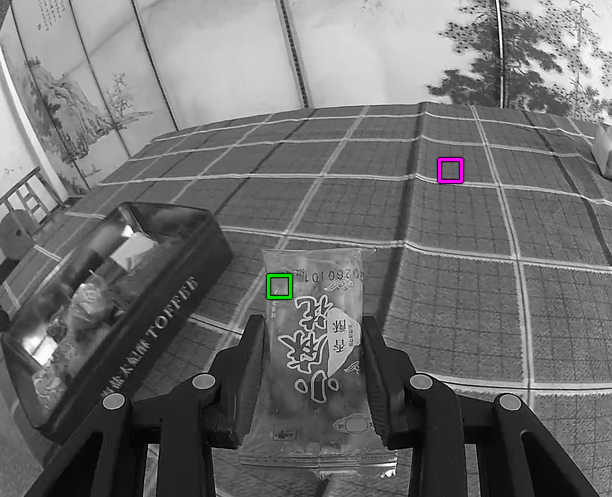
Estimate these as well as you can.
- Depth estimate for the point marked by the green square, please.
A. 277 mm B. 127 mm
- B
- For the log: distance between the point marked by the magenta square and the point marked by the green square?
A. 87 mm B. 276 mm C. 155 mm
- B
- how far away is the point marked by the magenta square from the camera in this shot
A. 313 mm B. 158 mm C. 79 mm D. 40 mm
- A
